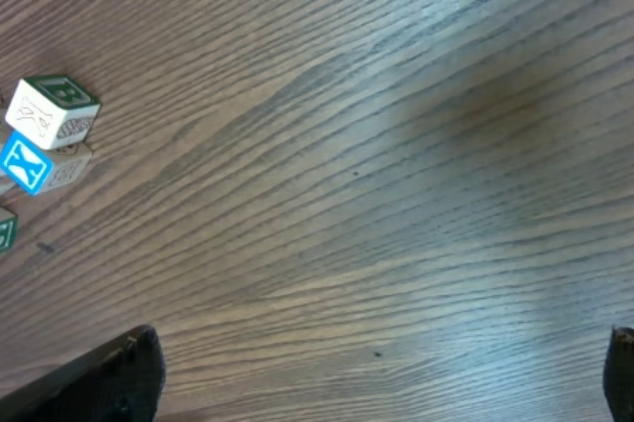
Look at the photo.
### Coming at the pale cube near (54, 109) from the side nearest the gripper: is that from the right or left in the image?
Right

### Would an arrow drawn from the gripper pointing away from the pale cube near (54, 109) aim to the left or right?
Right

